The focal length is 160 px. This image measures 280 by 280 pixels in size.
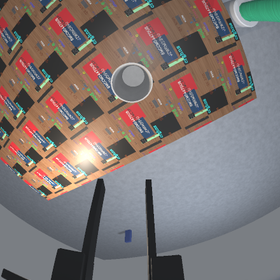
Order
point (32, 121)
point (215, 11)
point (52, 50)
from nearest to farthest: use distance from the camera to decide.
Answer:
point (215, 11) → point (52, 50) → point (32, 121)

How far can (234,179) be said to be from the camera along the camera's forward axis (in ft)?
6.59

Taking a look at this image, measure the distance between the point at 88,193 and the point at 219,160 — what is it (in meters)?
1.84

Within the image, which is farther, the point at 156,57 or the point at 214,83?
the point at 214,83

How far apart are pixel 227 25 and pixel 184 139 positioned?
4.481ft

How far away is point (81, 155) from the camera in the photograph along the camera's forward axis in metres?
0.55

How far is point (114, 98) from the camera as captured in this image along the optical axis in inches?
16.93

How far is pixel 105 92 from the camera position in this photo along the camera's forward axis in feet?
1.38

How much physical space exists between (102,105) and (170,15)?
30.6cm

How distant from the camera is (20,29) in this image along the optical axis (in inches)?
11.45

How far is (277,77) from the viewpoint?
115.2cm

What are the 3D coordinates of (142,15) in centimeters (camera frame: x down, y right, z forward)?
(-30.1, 0.6, 30.4)

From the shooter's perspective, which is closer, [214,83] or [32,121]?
[214,83]

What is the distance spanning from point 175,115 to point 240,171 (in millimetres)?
2024

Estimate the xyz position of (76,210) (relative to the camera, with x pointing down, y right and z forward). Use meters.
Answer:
(1.248, -1.123, 2.473)

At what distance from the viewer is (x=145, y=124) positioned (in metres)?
0.48

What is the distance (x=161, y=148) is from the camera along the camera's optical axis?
167.9 cm

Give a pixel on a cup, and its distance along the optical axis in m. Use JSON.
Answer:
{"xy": [132, 82], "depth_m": 0.401}
